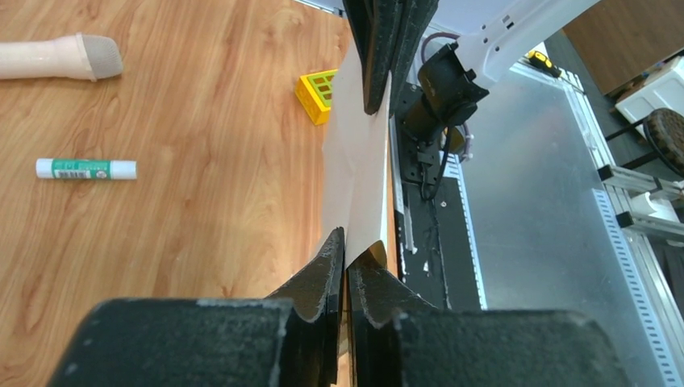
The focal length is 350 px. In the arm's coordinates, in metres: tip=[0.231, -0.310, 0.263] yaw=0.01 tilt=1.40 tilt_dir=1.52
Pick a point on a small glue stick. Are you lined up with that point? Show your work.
Small glue stick: pixel (53, 168)
Spot straight below the gripper: (345, 237)
Gap right in the picture ~ -0.219 m
Gap up in the picture ~ 0.123 m
Picture right, in the arm's axes = (cos(yaw), sin(yaw)) = (cos(0.01), sin(0.01)) = (1.000, 0.010)
Picture up, in the arm's axes = (-sin(yaw), cos(yaw)) = (-0.010, 1.000)
Move = gap right * picture right + gap up * picture up = -0.219 * (1.000, 0.010) + 0.123 * (-0.010, 1.000) = (-0.220, 0.121) m
Goal = tip + move = (0.231, -0.310) + (-0.220, 0.121) = (0.011, -0.189) m
Distance to move = sqrt((-0.220)**2 + 0.121**2) = 0.251 m
Lined up (within 0.02 m)? 0.251 >= 0.02, so no
